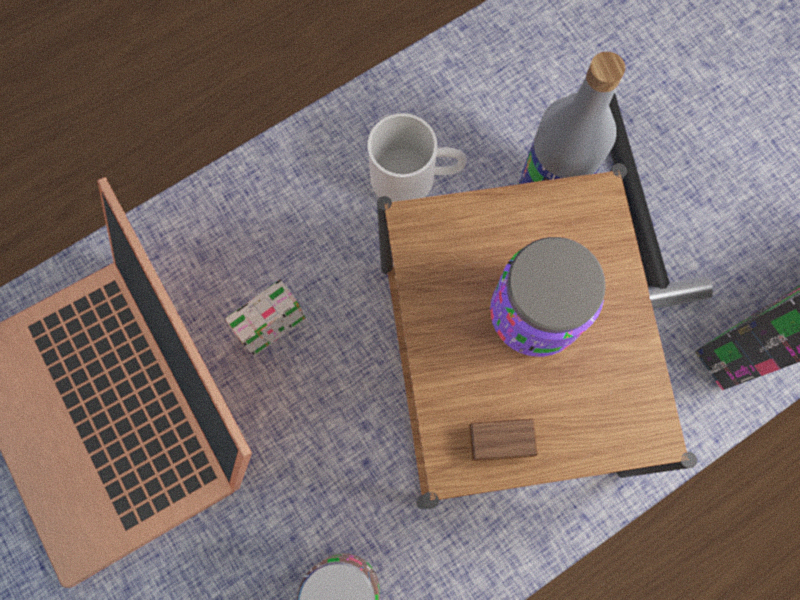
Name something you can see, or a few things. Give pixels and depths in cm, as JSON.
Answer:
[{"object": "hammer", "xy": [647, 232], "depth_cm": 93.0}, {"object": "jar", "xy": [547, 296], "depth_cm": 61.9}]

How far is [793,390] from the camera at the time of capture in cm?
90.9

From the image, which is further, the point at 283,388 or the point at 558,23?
the point at 558,23

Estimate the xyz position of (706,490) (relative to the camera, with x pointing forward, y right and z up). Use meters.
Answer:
(1.796, 0.697, -0.433)

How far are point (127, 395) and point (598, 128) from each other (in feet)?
1.910

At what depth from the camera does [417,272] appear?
0.726m

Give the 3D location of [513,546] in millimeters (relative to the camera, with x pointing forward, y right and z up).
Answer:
(863, 124, -269)

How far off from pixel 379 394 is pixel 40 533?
395 mm

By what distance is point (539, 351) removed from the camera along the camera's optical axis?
678 millimetres

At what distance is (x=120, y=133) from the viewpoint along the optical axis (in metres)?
2.018

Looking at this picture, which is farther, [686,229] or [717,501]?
[717,501]

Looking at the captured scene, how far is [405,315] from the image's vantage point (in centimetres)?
71.5

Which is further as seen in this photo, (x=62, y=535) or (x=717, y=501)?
(x=717, y=501)

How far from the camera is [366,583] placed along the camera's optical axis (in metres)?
0.749

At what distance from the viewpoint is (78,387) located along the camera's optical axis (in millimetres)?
893

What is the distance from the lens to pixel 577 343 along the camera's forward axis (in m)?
0.709

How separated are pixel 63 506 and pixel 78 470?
40mm

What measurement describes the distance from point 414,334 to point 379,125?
11.70 inches
